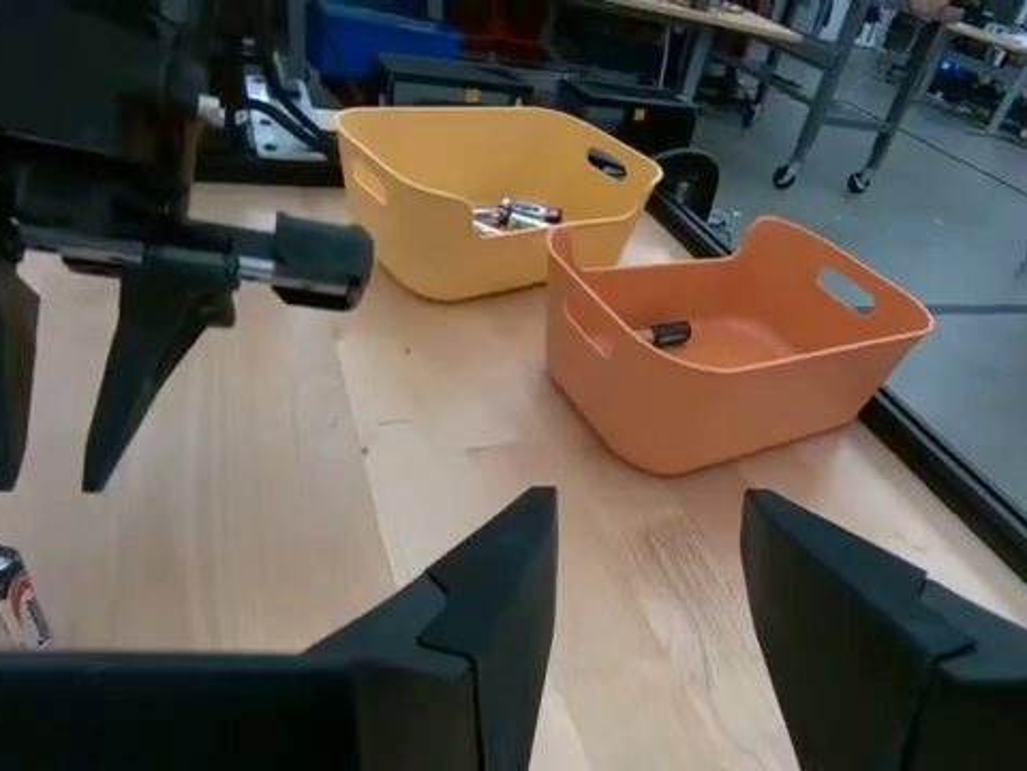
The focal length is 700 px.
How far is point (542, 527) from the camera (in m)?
0.09
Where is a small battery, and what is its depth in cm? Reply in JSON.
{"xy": [1, 570], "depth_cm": 19.7}
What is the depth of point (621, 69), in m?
3.06
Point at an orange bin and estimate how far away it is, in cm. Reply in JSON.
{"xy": [758, 388], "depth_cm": 32.7}
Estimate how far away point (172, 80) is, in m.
0.18
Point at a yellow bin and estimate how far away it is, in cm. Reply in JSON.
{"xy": [439, 161], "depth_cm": 52.1}
